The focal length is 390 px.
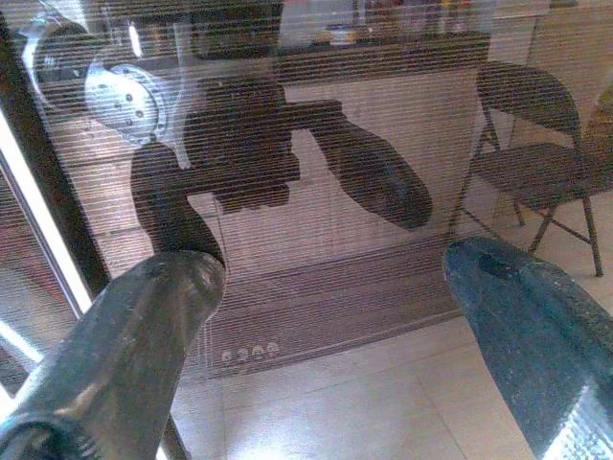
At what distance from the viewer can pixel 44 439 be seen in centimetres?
11.6
